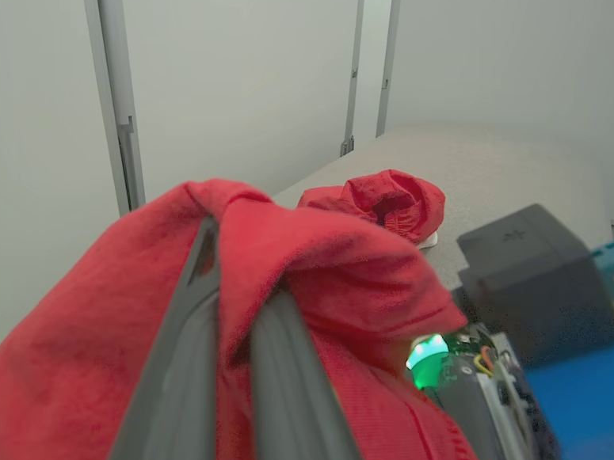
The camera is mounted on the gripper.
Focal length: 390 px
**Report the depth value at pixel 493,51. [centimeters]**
About 128cm.

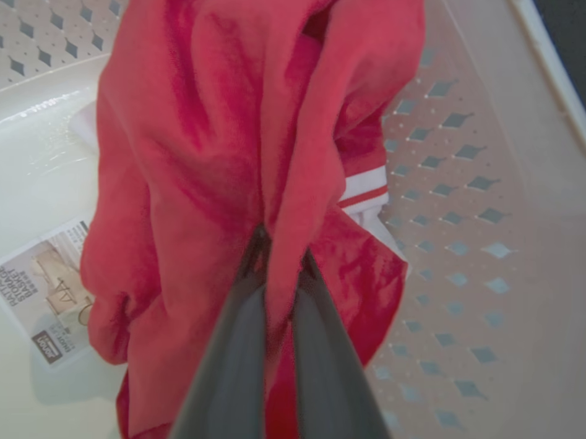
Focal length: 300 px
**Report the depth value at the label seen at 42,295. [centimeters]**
About 15cm.

